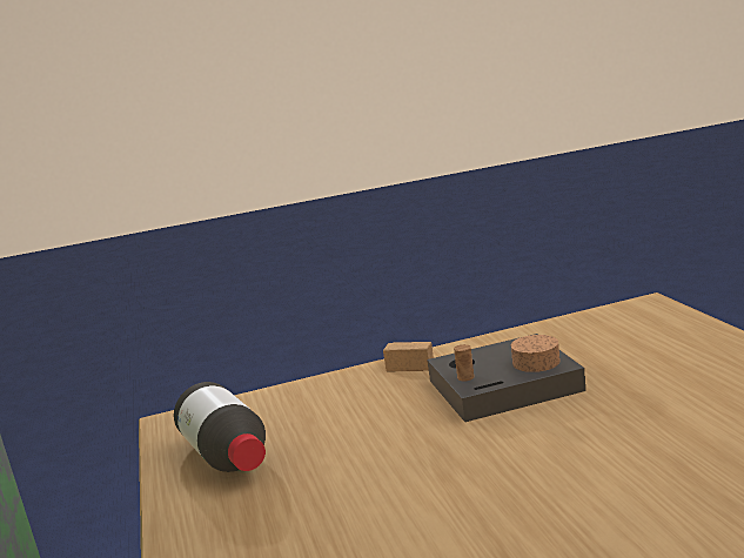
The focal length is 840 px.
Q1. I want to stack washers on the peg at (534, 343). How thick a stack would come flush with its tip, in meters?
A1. 0.021 m

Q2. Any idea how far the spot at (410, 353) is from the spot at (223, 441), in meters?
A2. 0.263 m

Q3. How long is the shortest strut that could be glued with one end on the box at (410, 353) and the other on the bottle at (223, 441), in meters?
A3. 0.181 m

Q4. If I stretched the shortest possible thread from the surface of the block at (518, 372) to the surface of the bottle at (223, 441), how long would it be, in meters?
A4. 0.185 m

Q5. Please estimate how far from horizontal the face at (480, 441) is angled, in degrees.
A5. 0°

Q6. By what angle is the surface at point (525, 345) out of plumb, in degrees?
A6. 89°

